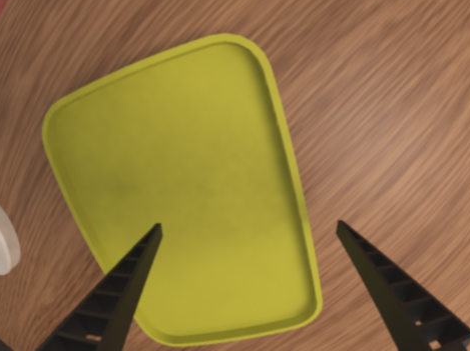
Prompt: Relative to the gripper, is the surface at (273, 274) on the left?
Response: nope

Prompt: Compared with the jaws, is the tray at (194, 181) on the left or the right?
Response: Compared with the jaws, the tray at (194, 181) is off to the left.

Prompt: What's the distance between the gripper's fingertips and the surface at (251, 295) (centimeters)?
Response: The surface at (251, 295) lies roughly 8.3 cm from the fingertips.

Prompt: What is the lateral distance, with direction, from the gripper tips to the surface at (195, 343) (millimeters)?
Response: Measured left/right from the fingertips, the surface at (195, 343) sits 44 mm left.

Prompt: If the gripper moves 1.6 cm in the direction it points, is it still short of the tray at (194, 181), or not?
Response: yep

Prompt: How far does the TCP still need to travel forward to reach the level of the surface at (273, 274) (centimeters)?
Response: Ignoring sideways offset, the surface at (273, 274) is ahead of the fingertips along the approach axis by 2.6 cm.

